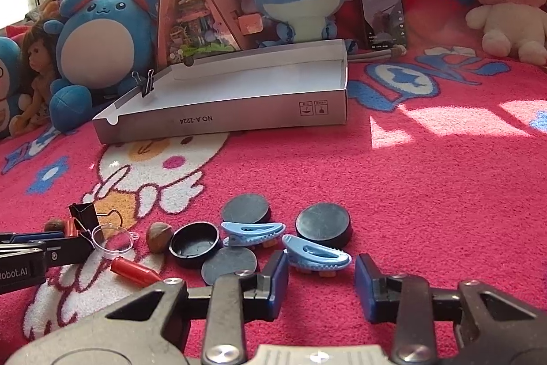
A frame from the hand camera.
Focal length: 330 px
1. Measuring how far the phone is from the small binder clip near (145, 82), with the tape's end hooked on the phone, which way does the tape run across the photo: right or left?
left
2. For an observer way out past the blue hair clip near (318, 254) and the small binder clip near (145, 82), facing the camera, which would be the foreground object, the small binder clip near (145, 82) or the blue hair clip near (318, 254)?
the small binder clip
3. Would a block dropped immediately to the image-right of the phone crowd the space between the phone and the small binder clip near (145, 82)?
no
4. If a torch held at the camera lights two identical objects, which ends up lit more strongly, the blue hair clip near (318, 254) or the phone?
the blue hair clip
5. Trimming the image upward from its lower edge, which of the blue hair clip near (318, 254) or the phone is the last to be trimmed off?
the phone
